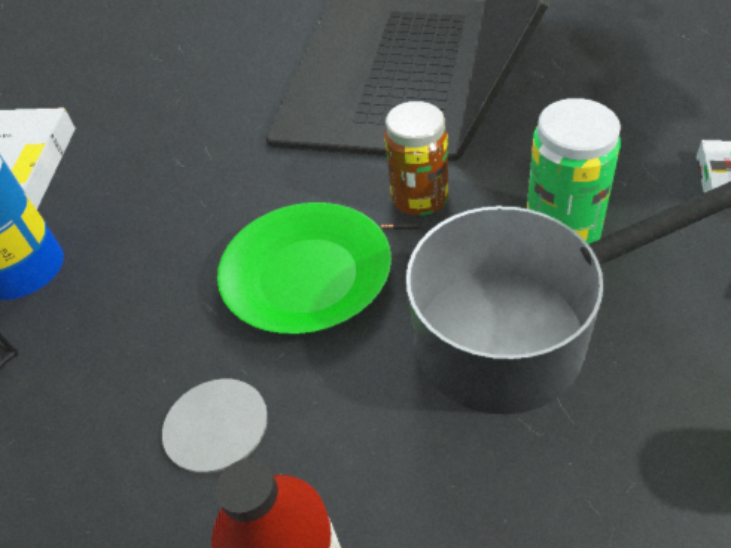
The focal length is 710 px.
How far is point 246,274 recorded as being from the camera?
74.9cm

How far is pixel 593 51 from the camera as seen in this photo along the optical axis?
0.97m

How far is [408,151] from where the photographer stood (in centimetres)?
71.8

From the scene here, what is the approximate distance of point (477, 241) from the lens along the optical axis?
2.253 ft

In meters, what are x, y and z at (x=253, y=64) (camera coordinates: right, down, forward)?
(-0.153, -0.292, 1.013)

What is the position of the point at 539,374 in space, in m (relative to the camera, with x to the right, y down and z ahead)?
(0.144, 0.083, 0.574)

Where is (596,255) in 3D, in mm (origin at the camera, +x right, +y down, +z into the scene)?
(205, -17, 610)

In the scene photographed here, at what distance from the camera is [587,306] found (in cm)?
63.8

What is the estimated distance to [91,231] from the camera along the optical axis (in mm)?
828

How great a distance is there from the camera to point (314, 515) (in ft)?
1.40

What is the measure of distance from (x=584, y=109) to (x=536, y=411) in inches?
11.23

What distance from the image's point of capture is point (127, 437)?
0.66 meters

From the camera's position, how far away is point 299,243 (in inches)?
30.64
